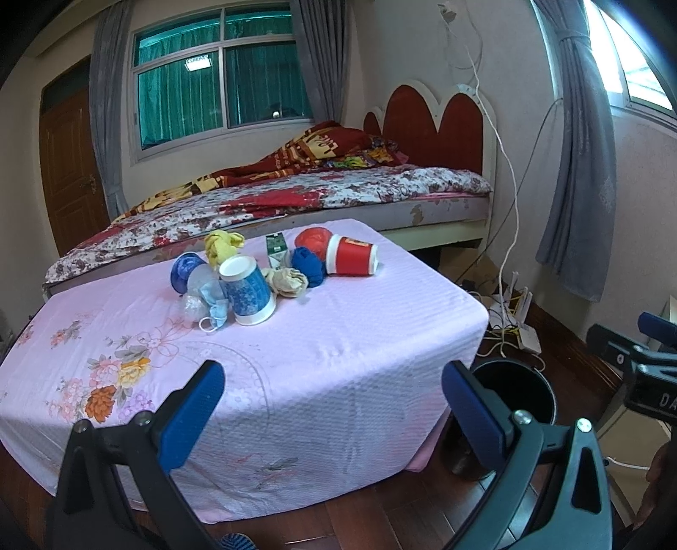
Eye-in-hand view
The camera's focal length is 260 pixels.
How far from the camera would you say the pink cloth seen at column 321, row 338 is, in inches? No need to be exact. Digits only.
13
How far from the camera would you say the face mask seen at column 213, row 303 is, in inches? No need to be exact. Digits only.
14
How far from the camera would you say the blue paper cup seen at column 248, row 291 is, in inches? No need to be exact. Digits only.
13
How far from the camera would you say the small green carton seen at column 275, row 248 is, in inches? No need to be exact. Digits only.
18
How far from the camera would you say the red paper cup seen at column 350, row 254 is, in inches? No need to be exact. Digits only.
17
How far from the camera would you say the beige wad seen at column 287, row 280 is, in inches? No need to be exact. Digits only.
15
